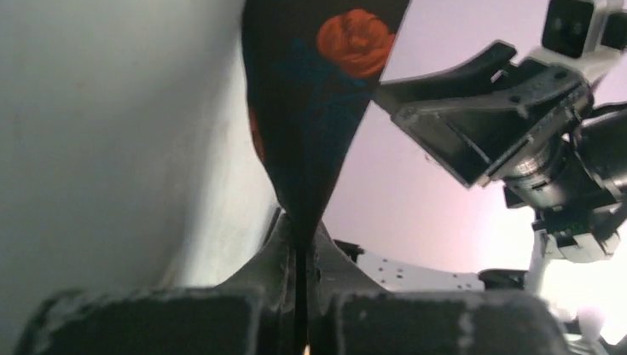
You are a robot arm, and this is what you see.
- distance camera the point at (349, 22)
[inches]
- Maybe 4.6 inches.
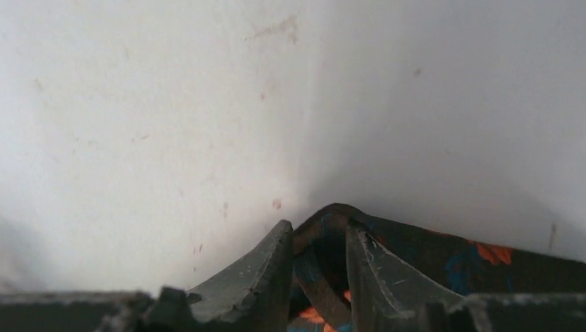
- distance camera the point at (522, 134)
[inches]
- Maybe 4.5 inches.
